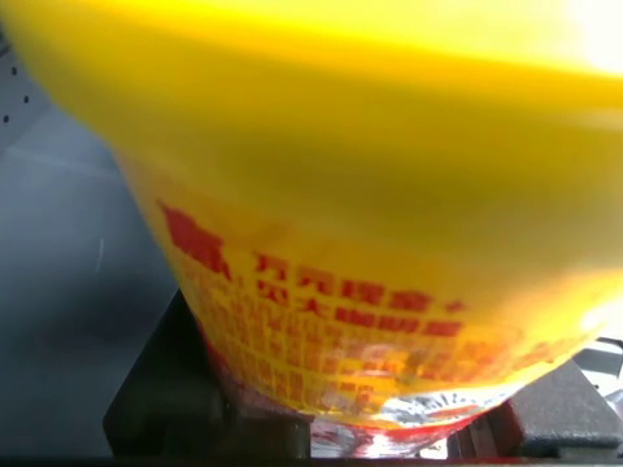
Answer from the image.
<question>How far back from the lens is the spot at pixel (82, 169) in inches?</question>
<answer>12.2 in.</answer>
<question>Find the real distance, not the image one, between the spot at pixel (47, 439) and the spot at pixel (100, 205). (in inches)</question>
<answer>6.0 in.</answer>
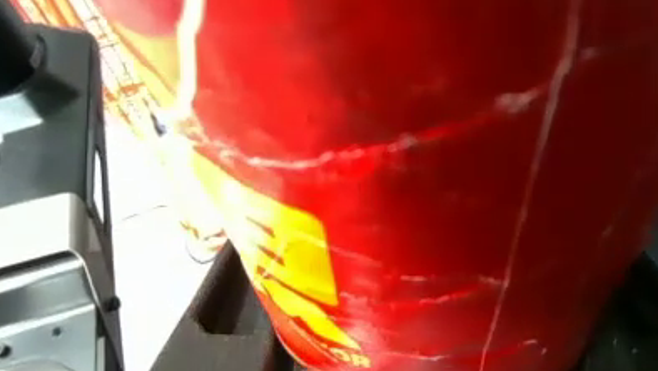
<question>How far back from the lens is the spot at pixel (87, 321) in inches?</question>
<answer>14.9 in.</answer>
<question>Find the real distance, not the image one, between the spot at pixel (45, 238) and the spot at pixel (45, 82). (in inches)</question>
<answer>5.6 in.</answer>
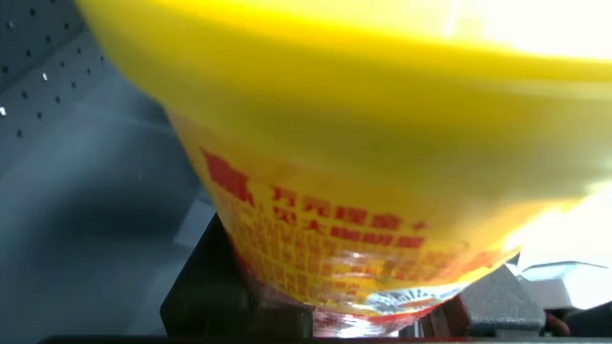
<question>How far back from the lens is the spot at pixel (126, 242) in inches?</question>
<answer>9.7 in.</answer>
<question>Find the real distance, not the image one, between the spot at pixel (32, 172) and the spot at pixel (50, 38). (in inches)</question>
<answer>5.0 in.</answer>
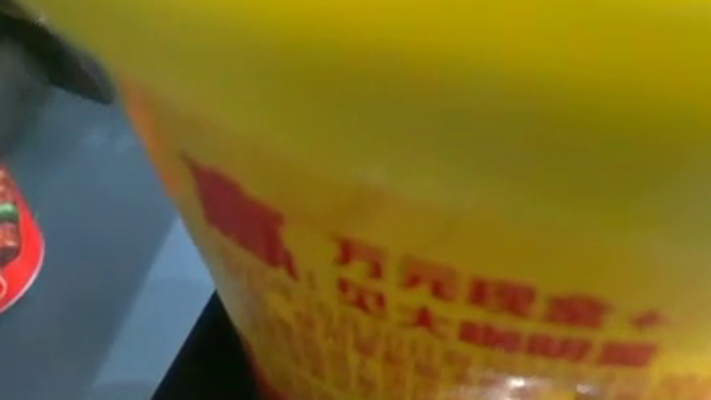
<question>How far back from the lens is the spot at pixel (70, 319) in inches?</question>
<answer>10.9 in.</answer>
<question>Find the real distance, not the image one, between the spot at pixel (70, 319) and the spot at pixel (82, 319). (in inches)</question>
<answer>0.2 in.</answer>
